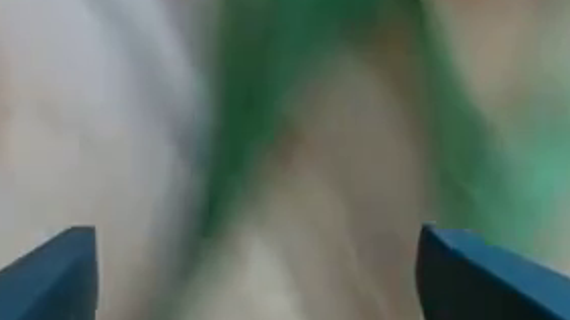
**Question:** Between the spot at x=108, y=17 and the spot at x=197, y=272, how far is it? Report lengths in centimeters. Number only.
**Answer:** 8.0

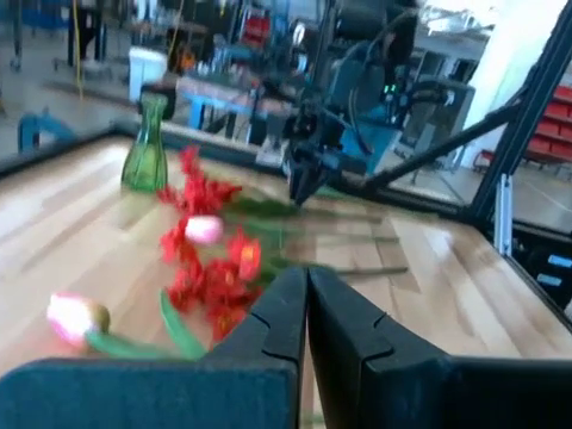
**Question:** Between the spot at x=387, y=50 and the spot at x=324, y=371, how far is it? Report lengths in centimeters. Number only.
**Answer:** 51.3

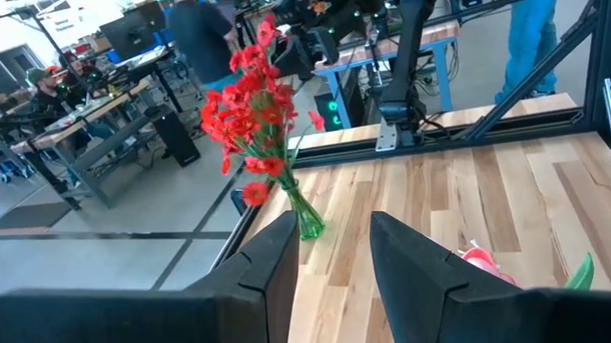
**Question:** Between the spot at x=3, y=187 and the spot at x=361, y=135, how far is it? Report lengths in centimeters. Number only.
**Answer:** 619.7

